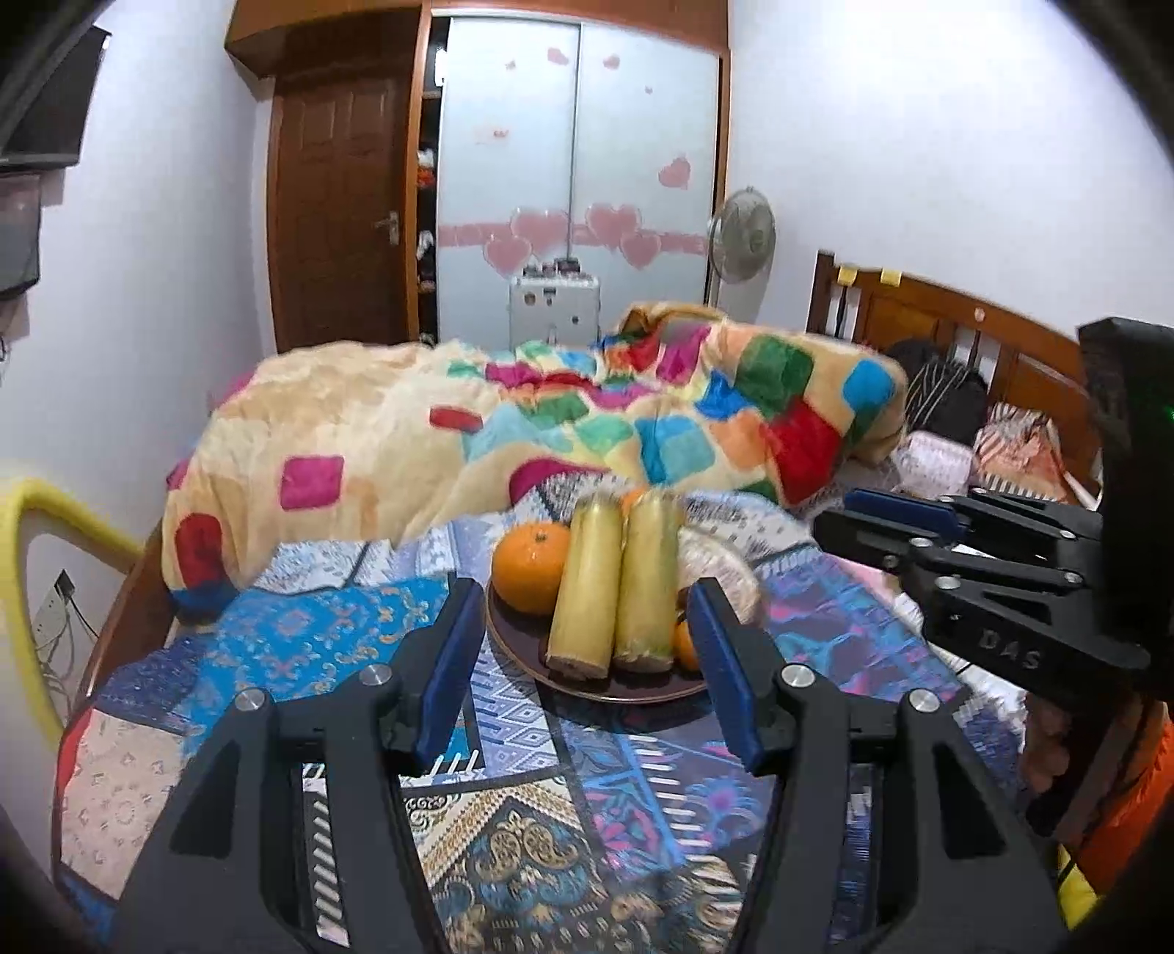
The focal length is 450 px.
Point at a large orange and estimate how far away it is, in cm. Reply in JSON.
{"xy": [530, 566], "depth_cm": 27.7}
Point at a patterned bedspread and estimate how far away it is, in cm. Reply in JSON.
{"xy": [514, 808], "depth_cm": 17.9}
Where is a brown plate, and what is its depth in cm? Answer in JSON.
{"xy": [624, 690], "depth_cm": 23.4}
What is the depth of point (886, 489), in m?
0.728
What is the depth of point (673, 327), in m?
1.006
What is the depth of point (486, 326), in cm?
198.4
